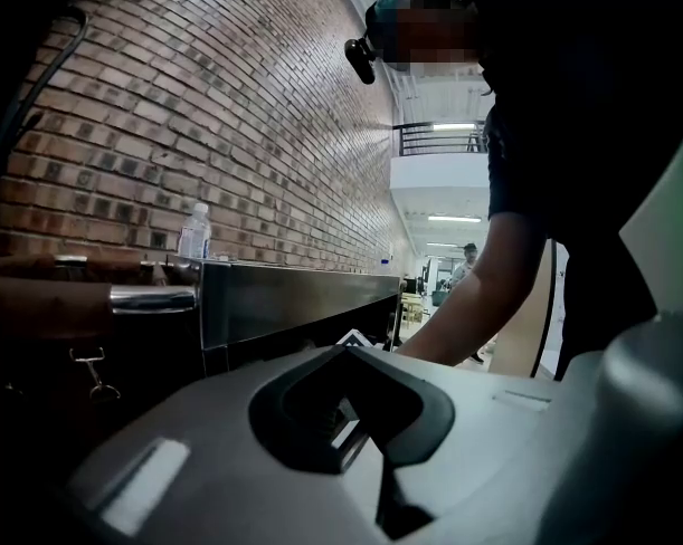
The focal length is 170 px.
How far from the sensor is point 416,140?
8.310ft

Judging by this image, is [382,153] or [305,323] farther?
[382,153]

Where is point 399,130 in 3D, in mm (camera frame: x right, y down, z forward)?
(1159, -2852, 2641)

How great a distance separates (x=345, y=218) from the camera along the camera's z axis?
53.37 inches

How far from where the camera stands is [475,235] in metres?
3.864

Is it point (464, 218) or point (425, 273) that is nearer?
point (464, 218)

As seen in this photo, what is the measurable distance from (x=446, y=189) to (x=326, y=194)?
7.481ft

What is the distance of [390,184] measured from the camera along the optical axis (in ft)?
8.575

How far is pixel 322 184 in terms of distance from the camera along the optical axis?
3.318 ft

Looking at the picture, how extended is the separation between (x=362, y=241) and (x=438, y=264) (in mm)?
4450

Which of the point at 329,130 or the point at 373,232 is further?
the point at 373,232

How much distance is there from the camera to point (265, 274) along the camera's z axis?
17.3cm

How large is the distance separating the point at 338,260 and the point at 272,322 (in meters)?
1.145

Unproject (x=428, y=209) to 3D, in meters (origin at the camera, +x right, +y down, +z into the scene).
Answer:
(1.909, -1.377, 3.299)

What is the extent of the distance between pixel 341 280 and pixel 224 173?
23.16 inches

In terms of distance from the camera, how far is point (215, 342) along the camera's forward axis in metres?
0.129

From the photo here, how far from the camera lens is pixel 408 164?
244.3 cm

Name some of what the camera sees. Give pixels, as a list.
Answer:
- brick wall (210, 126)
